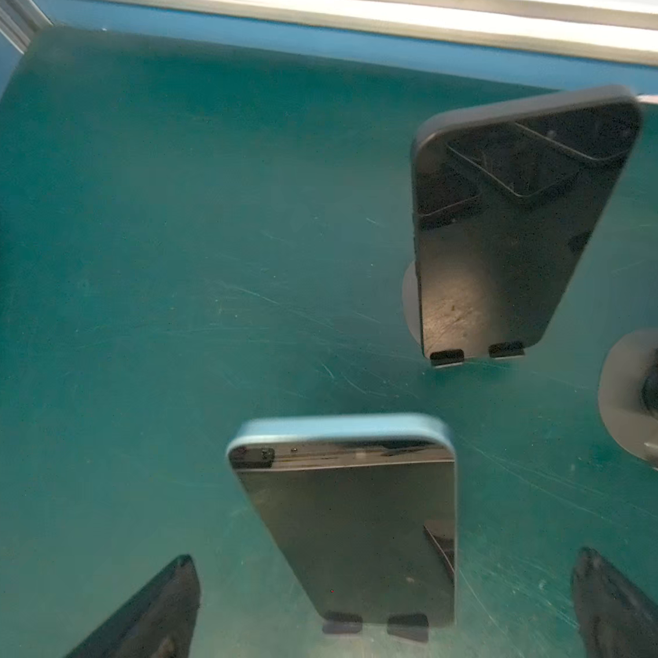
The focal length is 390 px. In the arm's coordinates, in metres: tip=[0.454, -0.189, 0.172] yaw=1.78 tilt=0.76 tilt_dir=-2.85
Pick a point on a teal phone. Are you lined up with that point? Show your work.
Teal phone: at (349, 482)
Going straight down, the gripper lands at: (387, 541)
Error right in the picture ≈ -0.010 m
Error up in the picture ≈ 0.019 m
Picture right, in the arm's axes = (cos(yaw), sin(yaw)) = (cos(1.78), sin(1.78)) = (-0.208, 0.978)
Picture up, in the arm's axes = (-sin(yaw), cos(yaw)) = (-0.978, -0.208)
Move = error right × picture right + error up × picture up = -0.010 × (-0.208, 0.978) + 0.019 × (-0.978, -0.208) = (-0.017, -0.014) m
Goal = tip + move = (0.454, -0.189) + (-0.017, -0.014) = (0.437, -0.203) m
Distance to move = √((-0.017)² + (-0.014)²) = 0.022 m
Lined up (within 0.02 m)? 0.022 ≥ 0.02, so no
